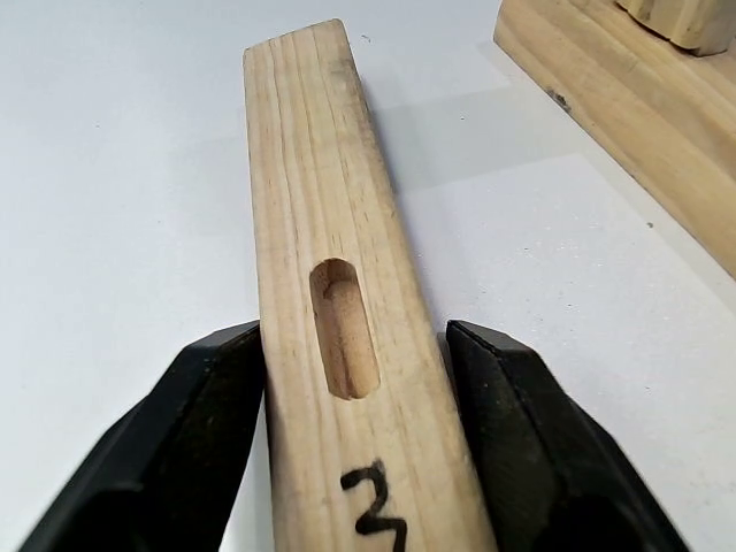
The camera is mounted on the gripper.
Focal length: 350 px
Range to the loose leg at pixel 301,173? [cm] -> 10.9 centimeters
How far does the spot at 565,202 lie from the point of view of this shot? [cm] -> 12.8 centimeters
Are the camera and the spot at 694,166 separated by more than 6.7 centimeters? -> yes
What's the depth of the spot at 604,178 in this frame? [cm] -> 13.3 centimeters
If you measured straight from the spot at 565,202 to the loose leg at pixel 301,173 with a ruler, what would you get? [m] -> 0.095 meters
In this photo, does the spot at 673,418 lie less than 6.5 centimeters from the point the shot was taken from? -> no
